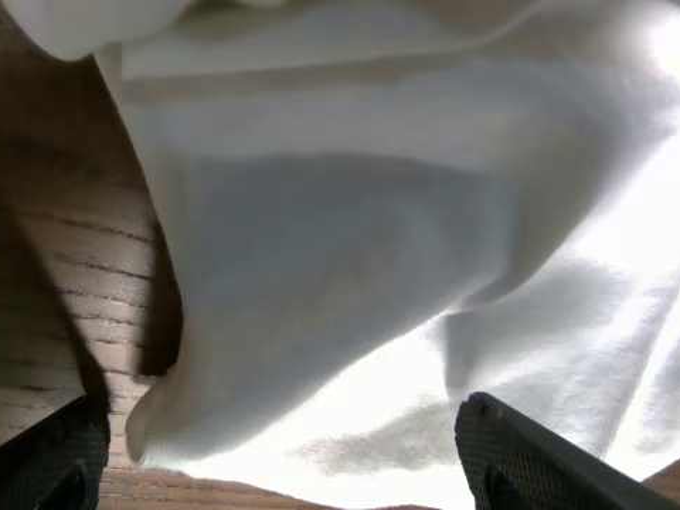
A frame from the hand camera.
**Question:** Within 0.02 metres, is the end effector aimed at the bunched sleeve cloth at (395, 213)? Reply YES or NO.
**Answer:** NO

